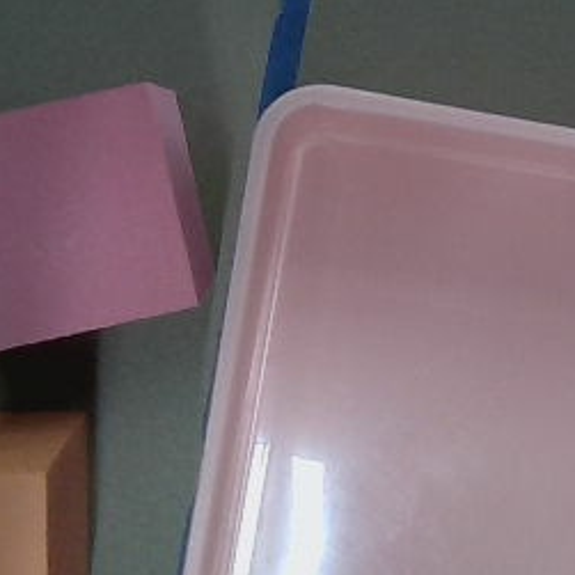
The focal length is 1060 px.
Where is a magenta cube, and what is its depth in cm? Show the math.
Pixel: (65, 200)
Opposite edges: (43, 104), (94, 328)
Apparent size = √((94 − 43)² + (328 − 104)²) = 230 px
True size ≈ 5.8 cm
Depth = focal length × true size / apparent size = 1060 × 5.8 / 230 = 26.7 cm
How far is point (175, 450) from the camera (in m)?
0.339
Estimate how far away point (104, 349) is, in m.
0.333
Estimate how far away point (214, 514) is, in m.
0.250
